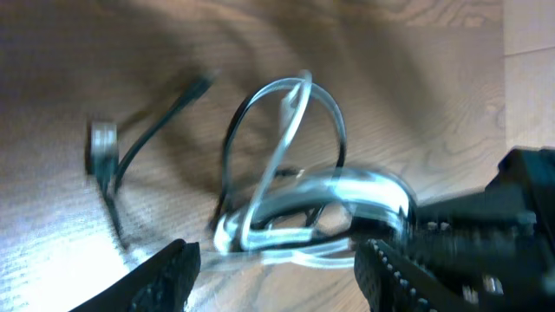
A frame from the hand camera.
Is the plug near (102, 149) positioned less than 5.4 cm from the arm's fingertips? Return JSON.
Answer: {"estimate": false}
